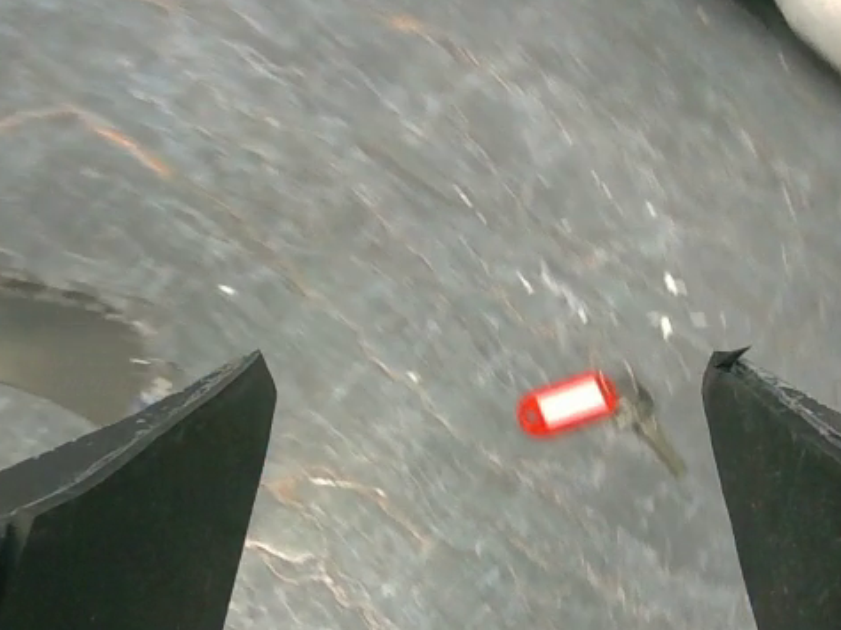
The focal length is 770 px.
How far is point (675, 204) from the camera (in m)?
0.421
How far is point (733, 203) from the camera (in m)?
0.423
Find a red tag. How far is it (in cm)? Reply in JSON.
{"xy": [573, 401], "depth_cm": 36.2}
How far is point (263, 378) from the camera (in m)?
0.146
